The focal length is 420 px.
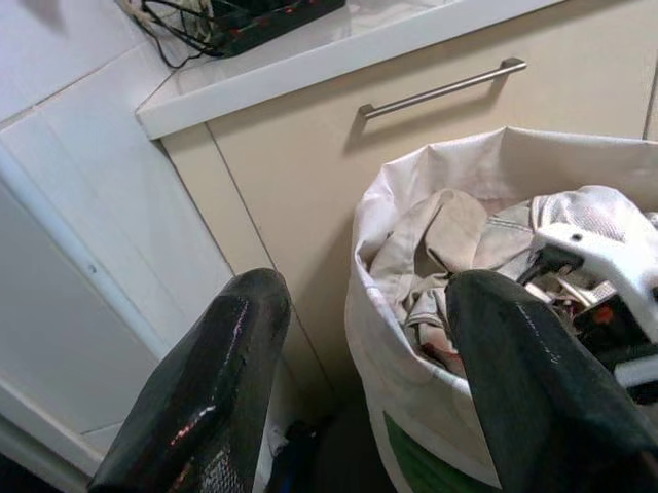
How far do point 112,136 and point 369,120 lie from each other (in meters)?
0.28

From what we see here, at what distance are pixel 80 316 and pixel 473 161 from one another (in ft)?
1.45

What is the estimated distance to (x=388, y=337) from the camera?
0.31 m

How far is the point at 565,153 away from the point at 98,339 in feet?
1.65

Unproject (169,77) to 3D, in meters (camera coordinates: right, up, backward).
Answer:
(-0.231, 0.243, -0.593)

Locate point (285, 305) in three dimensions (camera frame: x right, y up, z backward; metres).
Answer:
(-0.011, -0.014, -0.102)

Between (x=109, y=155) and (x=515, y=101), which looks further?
(x=515, y=101)

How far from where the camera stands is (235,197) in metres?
0.53

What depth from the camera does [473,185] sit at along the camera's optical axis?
1.728ft

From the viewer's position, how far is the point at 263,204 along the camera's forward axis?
0.54 m

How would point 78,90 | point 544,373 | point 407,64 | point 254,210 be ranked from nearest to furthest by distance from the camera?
point 544,373 < point 78,90 < point 407,64 < point 254,210

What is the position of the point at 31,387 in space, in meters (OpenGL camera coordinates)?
(-0.255, -0.118, -0.354)

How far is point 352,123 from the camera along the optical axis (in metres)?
0.50

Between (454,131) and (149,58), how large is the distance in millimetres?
409

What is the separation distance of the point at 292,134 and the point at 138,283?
248 mm

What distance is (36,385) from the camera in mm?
354

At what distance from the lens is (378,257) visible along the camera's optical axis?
1.391 feet

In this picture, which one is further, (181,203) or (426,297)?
(181,203)

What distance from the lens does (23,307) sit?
0.31 meters

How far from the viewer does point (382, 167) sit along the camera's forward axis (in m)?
0.48

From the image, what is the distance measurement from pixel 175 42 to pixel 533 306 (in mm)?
684

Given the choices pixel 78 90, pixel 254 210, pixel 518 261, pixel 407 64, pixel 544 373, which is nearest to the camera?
pixel 544 373

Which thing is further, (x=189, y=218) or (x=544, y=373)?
(x=189, y=218)
